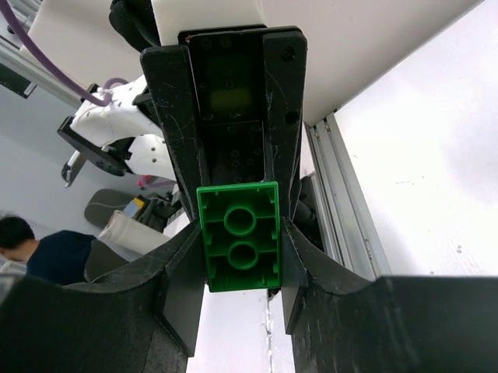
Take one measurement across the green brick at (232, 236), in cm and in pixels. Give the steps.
True size ≈ 3.0 cm
Edges: (203, 239), (279, 233)
Size in the image = √((279 − 203)² + (239 − 233)²) = 76 px
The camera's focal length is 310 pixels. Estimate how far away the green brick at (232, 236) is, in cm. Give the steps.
Depth = focal length × true size ÷ size in the image = 310 × 3.0 ÷ 76 = 12.2 cm
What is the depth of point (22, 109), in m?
2.271
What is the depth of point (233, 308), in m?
0.573
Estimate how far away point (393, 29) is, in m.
0.597
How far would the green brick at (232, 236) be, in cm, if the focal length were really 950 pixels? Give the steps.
Depth = focal length × true size ÷ size in the image = 950 × 3.0 ÷ 76 = 37.5 cm
